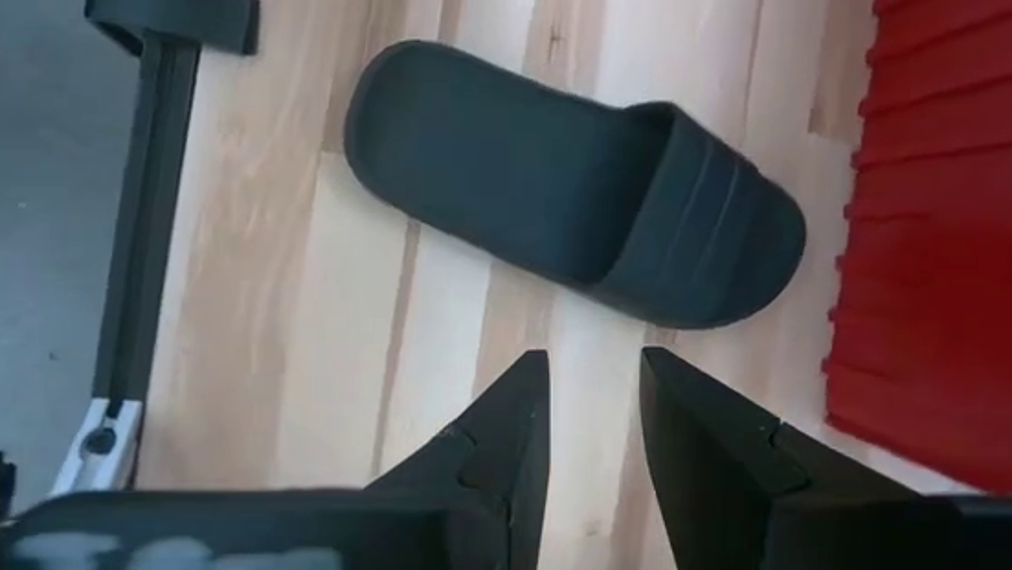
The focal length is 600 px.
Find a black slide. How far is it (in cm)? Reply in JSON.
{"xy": [597, 192], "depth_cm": 28.1}
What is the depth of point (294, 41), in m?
0.266
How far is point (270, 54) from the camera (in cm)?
26.3
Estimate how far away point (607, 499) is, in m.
0.327
